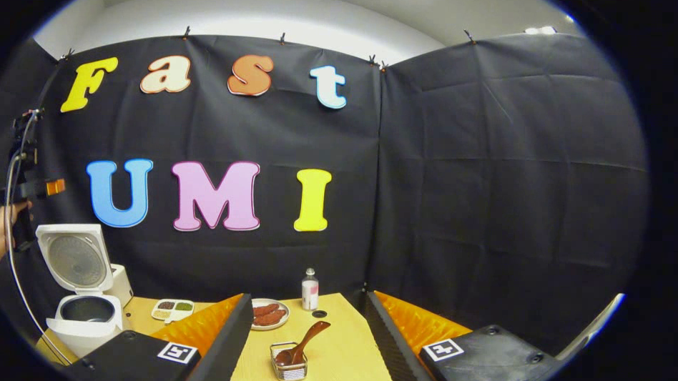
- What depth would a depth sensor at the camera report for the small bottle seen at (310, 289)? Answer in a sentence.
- The depth of the small bottle seen at (310, 289) is 72.4 cm.
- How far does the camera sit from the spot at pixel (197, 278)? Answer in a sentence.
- The z-distance from the camera to the spot at pixel (197, 278) is 76.3 cm.
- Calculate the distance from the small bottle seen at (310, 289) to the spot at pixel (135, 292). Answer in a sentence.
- From the small bottle seen at (310, 289) to the spot at pixel (135, 292) it is 82.3 cm.
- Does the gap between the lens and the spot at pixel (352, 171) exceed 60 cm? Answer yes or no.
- Yes
